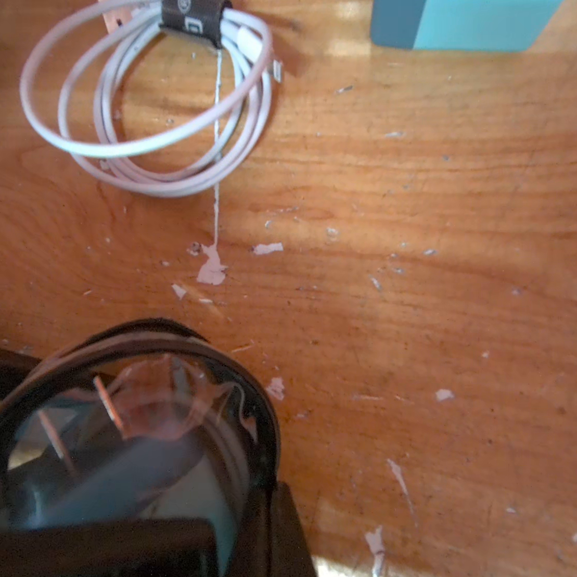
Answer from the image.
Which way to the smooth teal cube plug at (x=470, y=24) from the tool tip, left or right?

Right

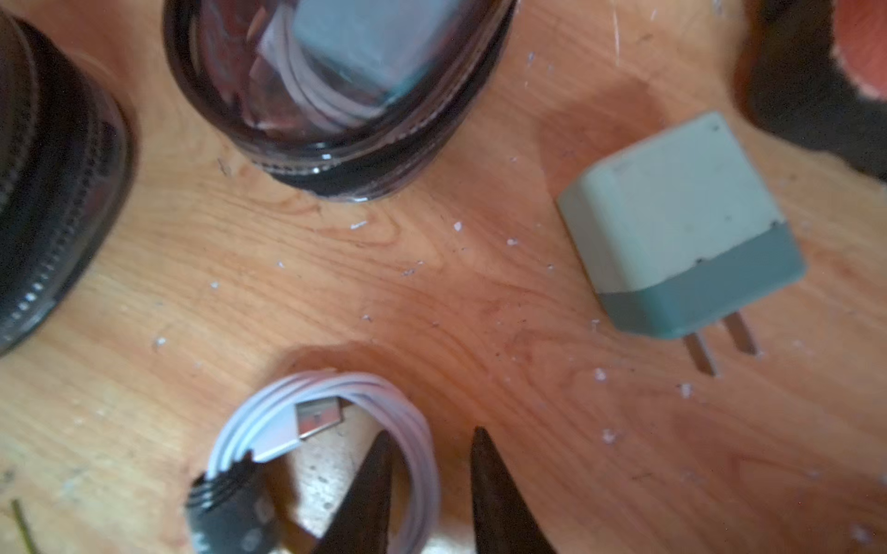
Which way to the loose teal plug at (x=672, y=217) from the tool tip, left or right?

Right

